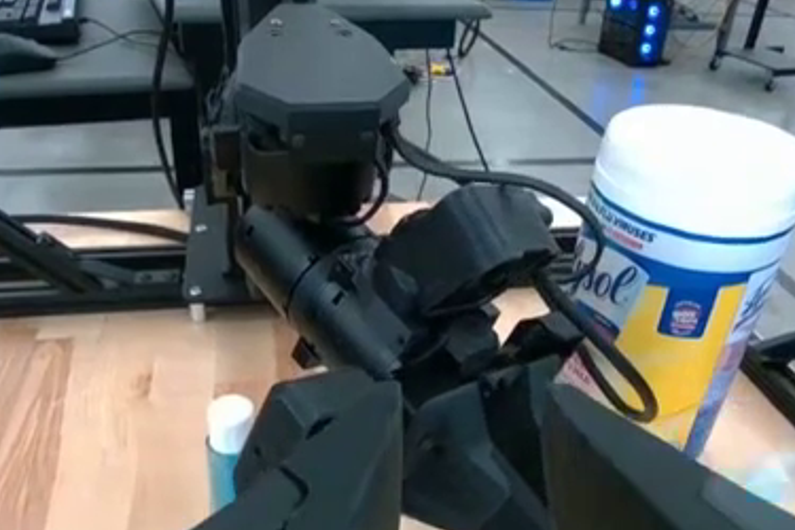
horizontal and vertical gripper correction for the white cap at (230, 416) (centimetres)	left 9.7, then down 11.8
